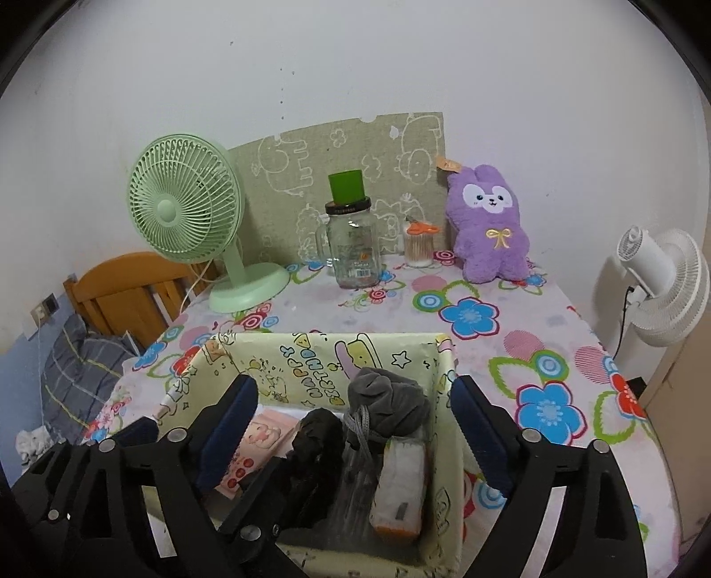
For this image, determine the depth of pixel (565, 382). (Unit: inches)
That's 8.5in.
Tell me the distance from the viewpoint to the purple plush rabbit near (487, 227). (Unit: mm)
Around 381mm.
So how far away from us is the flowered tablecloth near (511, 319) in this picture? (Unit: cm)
The flowered tablecloth near (511, 319) sits about 31.8cm away.
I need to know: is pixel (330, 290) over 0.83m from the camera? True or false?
false
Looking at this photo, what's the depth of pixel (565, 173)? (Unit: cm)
Roughly 40.2cm from the viewpoint.
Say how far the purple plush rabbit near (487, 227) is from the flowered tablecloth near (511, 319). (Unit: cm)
It comes to 15.5cm.
